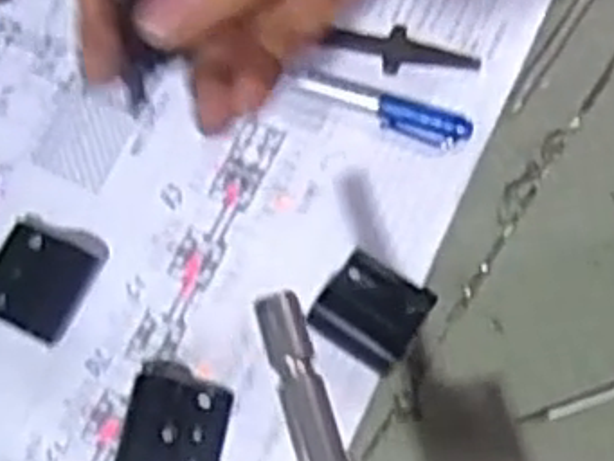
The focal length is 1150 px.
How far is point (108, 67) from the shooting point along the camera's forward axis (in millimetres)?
324

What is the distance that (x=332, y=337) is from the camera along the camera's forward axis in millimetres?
454

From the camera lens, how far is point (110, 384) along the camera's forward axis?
463mm

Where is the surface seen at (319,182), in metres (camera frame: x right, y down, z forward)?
(0.005, -0.020, 0.481)

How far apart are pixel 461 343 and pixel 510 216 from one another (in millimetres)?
58

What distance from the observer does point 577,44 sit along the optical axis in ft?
1.635

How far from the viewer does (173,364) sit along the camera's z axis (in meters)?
0.465

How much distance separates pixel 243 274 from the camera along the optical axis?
0.471 meters

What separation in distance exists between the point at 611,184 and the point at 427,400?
121 mm

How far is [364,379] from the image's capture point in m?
0.455

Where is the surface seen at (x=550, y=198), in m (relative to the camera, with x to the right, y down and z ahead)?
(0.103, -0.013, 0.483)

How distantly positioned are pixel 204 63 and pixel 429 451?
19.9cm

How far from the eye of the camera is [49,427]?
1.502 feet

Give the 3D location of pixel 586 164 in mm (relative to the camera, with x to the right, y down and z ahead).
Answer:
(119, -28, 486)

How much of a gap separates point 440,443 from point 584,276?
0.302 feet

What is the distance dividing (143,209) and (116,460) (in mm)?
101

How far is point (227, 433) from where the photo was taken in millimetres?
457
